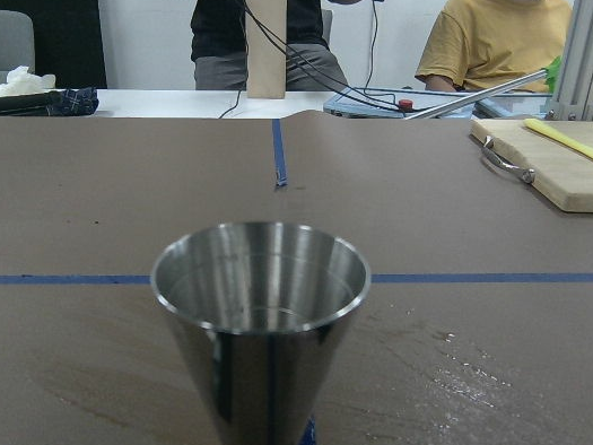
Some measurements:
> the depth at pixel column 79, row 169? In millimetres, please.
Roughly 508 millimetres.
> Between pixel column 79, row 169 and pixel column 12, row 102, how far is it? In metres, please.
Around 0.584 metres.
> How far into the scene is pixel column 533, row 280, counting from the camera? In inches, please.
It's 13.5 inches away.
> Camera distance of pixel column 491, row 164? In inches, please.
21.5 inches from the camera.
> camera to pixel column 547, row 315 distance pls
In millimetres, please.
Roughly 308 millimetres from the viewpoint.
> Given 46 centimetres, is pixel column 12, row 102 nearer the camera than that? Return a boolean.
False
